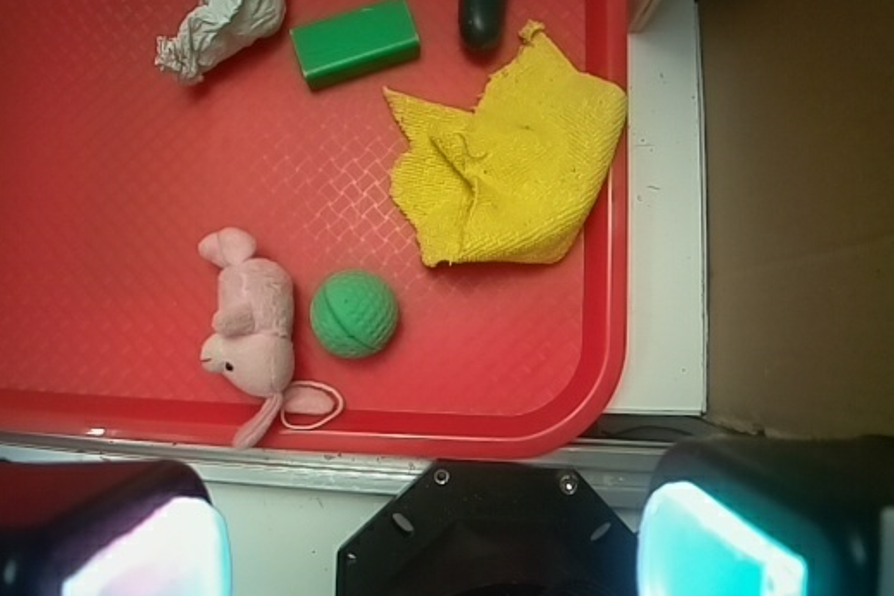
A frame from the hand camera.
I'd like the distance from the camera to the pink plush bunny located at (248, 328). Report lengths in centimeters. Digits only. 24.2
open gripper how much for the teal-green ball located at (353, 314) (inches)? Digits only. 1.5
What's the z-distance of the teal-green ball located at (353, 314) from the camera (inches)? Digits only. 9.4
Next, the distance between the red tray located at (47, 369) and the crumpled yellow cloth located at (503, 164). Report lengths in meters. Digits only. 0.239
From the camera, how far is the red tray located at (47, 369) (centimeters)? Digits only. 26.9
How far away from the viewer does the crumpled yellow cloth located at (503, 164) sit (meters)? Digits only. 0.253
